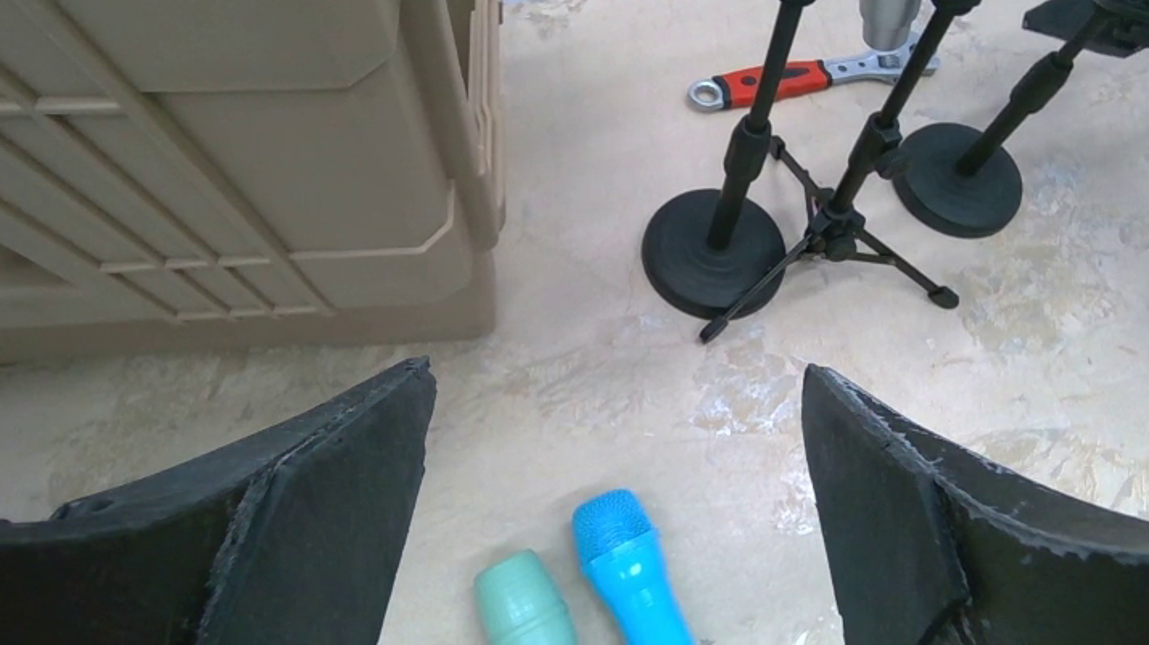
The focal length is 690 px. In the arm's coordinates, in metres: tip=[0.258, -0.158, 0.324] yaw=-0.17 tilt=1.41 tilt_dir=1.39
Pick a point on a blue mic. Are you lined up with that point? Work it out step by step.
Blue mic: at (626, 557)
Where the gripper would land if lowered straight down: (600, 576)
Gap right in the picture ≈ 0.014 m
Gap up in the picture ≈ 0.008 m
Picture right, in the arm's axes = (cos(yaw), sin(yaw)) = (cos(-0.17), sin(-0.17)) = (0.986, -0.169)
Picture up, in the arm's axes = (-sin(yaw), cos(yaw)) = (0.169, 0.986)
Move = gap right · picture right + gap up · picture up = 0.014 · (0.986, -0.169) + 0.008 · (0.169, 0.986) = (0.015, 0.006) m
Target = tip + move = (0.258, -0.158) + (0.015, 0.006) = (0.273, -0.152) m
Distance to move = √(0.015² + 0.006²) = 0.016 m
Lined up (within 0.02 m)? 0.016 < 0.02, so yes
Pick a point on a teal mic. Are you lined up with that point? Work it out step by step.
Teal mic: at (523, 599)
Where the gripper would land if lowered straight down: (600, 576)
Gap right in the picture ≈ -0.040 m
Gap up in the picture ≈ -0.012 m
Picture right, in the arm's axes = (cos(yaw), sin(yaw)) = (cos(-0.17), sin(-0.17)) = (0.986, -0.169)
Picture up, in the arm's axes = (-sin(yaw), cos(yaw)) = (0.169, 0.986)
Move = gap right · picture right + gap up · picture up = -0.040 · (0.986, -0.169) + (-0.012) · (0.169, 0.986) = (-0.041, -0.005) m
Target = tip + move = (0.258, -0.158) + (-0.041, -0.005) = (0.217, -0.163) m
Distance to move = √((-0.041)² + (-0.005)²) = 0.041 m
Lined up (within 0.02 m)? 0.041 ≥ 0.02, so no
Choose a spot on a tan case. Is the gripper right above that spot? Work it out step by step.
Tan case: at (206, 115)
Where the gripper would land if lowered straight down: (600, 576)
Gap right in the picture ≈ -0.099 m
Gap up in the picture ≈ 0.057 m
Picture right, in the arm's axes = (cos(yaw), sin(yaw)) = (cos(-0.17), sin(-0.17)) = (0.986, -0.169)
Picture up, in the arm's axes = (-sin(yaw), cos(yaw)) = (0.169, 0.986)
Move = gap right · picture right + gap up · picture up = -0.099 · (0.986, -0.169) + 0.057 · (0.169, 0.986) = (-0.088, 0.073) m
Target = tip + move = (0.258, -0.158) + (-0.088, 0.073) = (0.170, -0.085) m
Distance to move = √((-0.088)² + 0.073²) = 0.114 m
Lined up (within 0.02 m)? 0.114 ≥ 0.02, so no
